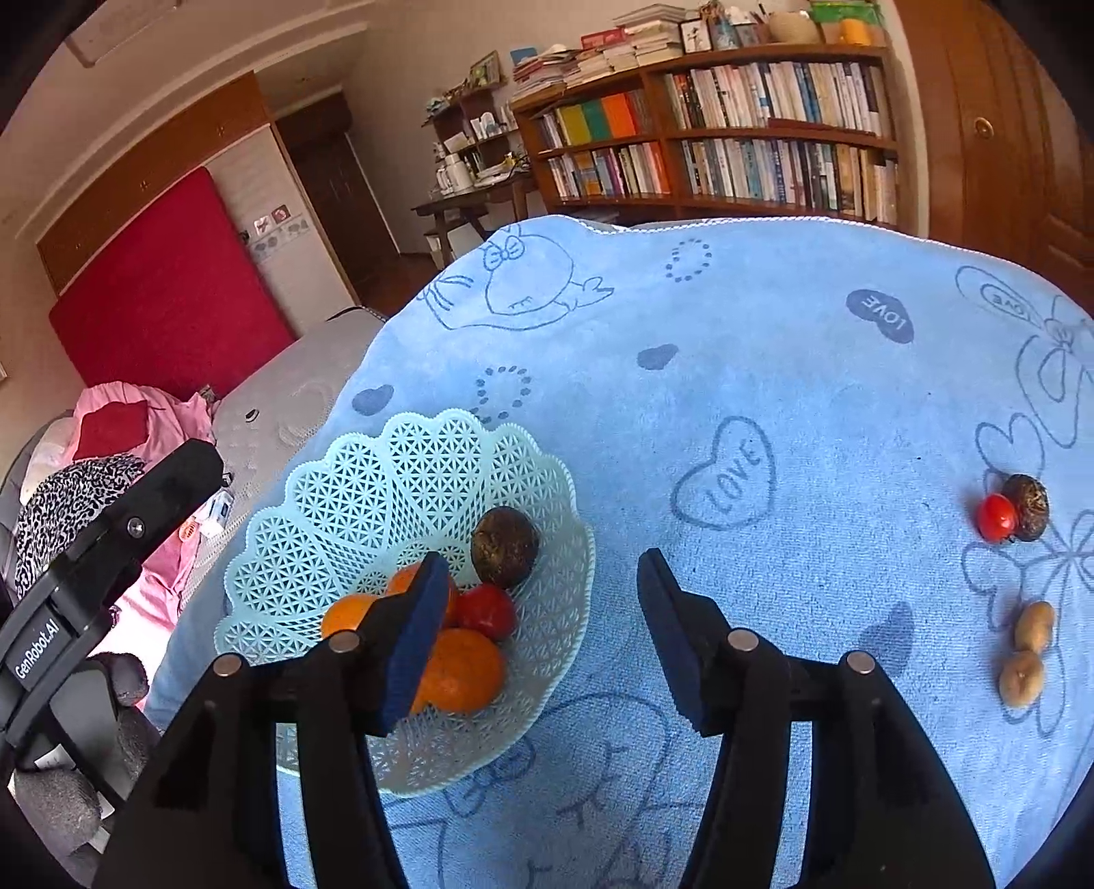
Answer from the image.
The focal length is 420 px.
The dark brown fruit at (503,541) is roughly thirty-three millimetres across.
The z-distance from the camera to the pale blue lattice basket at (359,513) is two hundred sixty millimetres.
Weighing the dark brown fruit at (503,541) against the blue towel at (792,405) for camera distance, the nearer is the dark brown fruit.
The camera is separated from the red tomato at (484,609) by one hundred eighty-nine millimetres.
